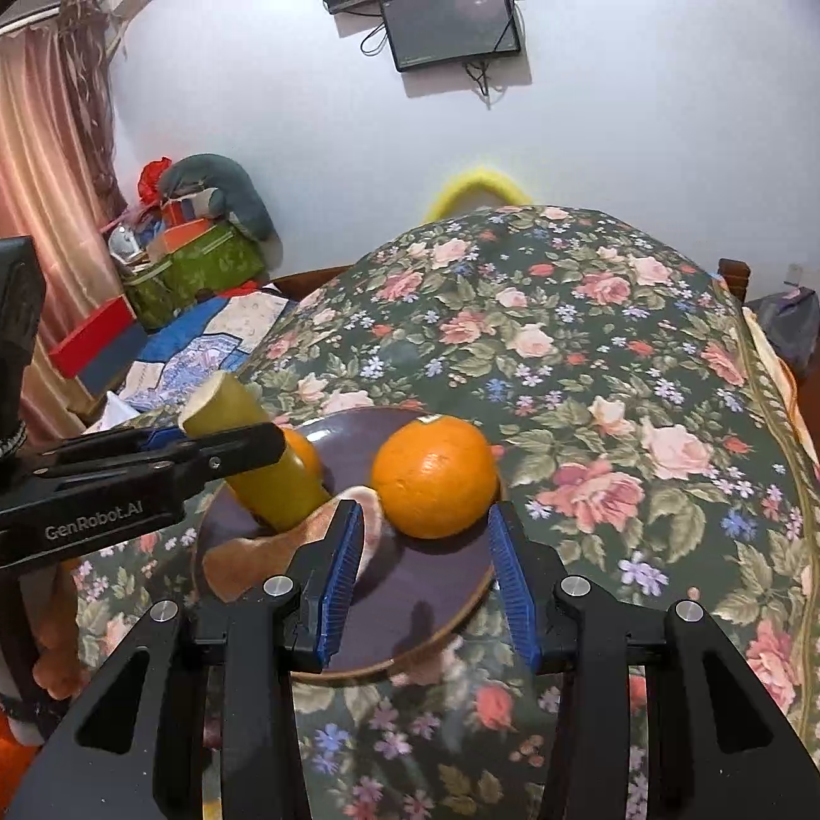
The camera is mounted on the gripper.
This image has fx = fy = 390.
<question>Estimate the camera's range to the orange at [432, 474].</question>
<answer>Around 18.1 cm</answer>
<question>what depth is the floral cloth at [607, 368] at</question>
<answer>Around 29.1 cm</answer>
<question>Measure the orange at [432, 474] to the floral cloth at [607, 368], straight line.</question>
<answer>Around 19.4 cm</answer>
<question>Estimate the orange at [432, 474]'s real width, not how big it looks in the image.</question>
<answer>Around 6.0 cm</answer>
